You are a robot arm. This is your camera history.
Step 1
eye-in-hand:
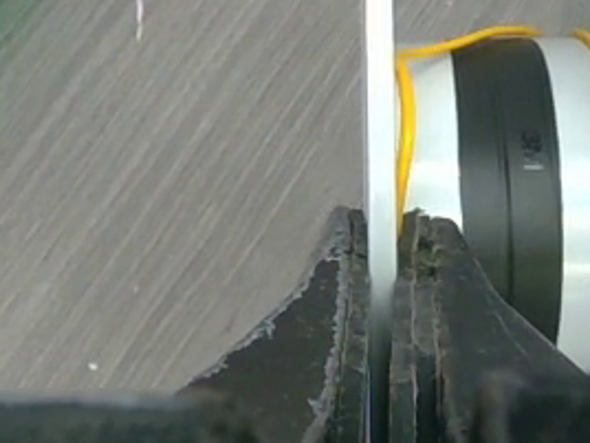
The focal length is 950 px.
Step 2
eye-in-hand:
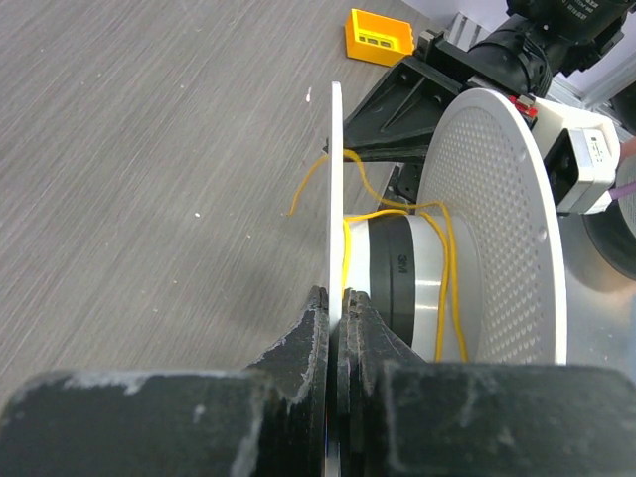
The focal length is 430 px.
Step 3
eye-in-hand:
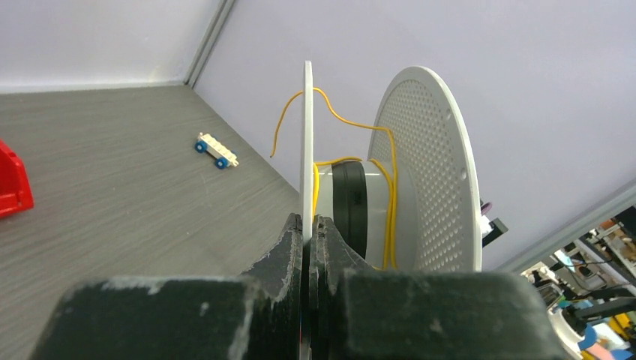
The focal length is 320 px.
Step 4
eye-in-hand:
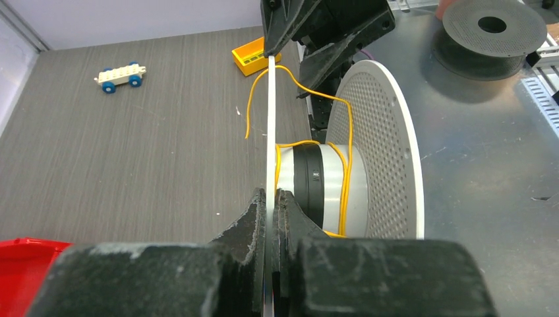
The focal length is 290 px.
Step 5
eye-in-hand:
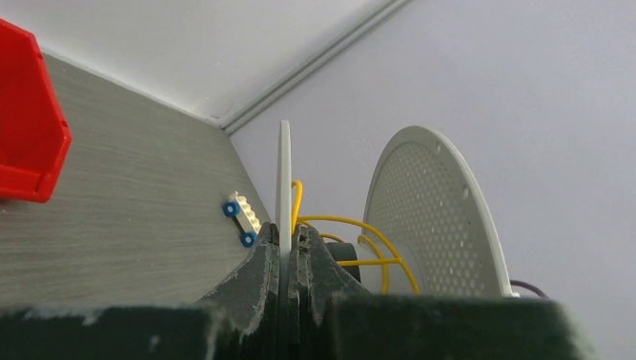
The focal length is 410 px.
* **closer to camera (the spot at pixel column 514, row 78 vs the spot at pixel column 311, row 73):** spot at pixel column 514, row 78
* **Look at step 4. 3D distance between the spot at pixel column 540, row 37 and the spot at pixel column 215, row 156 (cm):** 70
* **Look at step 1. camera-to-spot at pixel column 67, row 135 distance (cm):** 45
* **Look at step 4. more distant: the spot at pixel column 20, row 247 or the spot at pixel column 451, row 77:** spot at pixel column 451, row 77
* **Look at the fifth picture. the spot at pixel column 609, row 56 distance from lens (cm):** 79
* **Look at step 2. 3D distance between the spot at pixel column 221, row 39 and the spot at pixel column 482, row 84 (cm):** 43
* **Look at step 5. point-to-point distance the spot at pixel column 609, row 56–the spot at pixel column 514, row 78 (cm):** 16
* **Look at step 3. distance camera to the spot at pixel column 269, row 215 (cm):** 80
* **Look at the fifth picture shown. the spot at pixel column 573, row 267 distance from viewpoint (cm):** 76
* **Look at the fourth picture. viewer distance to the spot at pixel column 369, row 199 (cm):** 16
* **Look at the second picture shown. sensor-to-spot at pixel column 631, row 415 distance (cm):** 3
